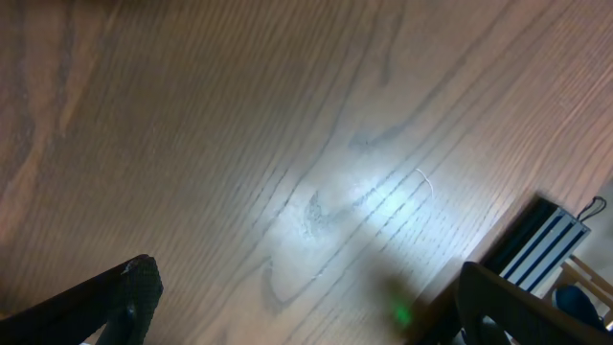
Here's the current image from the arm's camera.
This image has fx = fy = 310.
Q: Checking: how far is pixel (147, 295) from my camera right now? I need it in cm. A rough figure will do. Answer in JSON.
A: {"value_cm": 9}
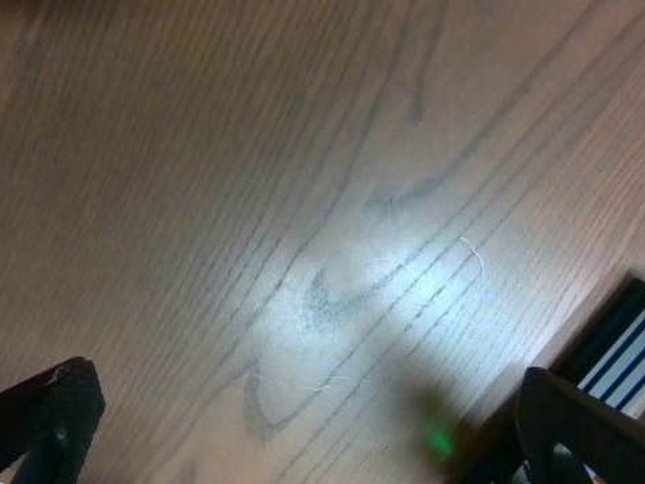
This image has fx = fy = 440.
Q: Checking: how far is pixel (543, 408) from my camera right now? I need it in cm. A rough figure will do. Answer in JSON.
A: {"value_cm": 9}
